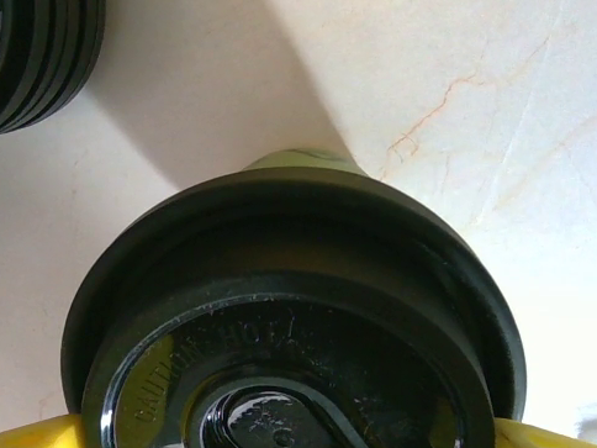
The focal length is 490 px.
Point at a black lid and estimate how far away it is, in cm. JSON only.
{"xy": [295, 347], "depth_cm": 7.9}
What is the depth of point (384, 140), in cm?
17.8
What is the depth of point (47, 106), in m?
0.16
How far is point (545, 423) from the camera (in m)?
0.22
